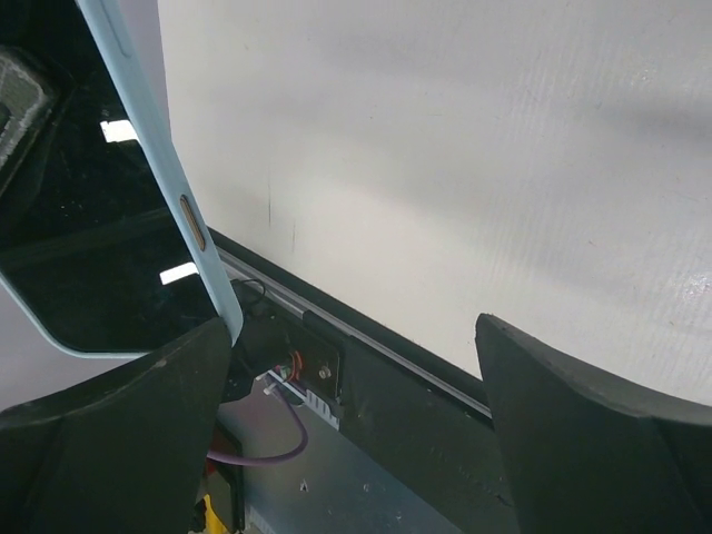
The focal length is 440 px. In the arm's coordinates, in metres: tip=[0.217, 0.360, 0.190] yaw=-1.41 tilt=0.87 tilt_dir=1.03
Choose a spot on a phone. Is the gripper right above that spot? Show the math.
Phone: at (109, 261)
Going straight down, the gripper lands at: (545, 225)
Offset right in the image ≈ -0.058 m
Offset up in the image ≈ 0.024 m (measured parallel to the ground, though from here the point appears below the landing spot)
Image right, in the arm's axes = (cos(yaw), sin(yaw)) = (cos(-1.41), sin(-1.41)) = (0.160, -0.987)
Image up, in the arm's axes = (-sin(yaw), cos(yaw)) = (0.987, 0.160)
Move = offset right × image right + offset up × image up = -0.058 × (0.160, -0.987) + 0.024 × (0.987, 0.160) = (0.014, 0.061) m
Target = tip + move = (0.217, 0.360) + (0.014, 0.061) = (0.231, 0.421) m
Distance to move = √(0.014² + 0.061²) = 0.063 m
Lined up (within 0.02 m)? 0.063 ≥ 0.02, so no
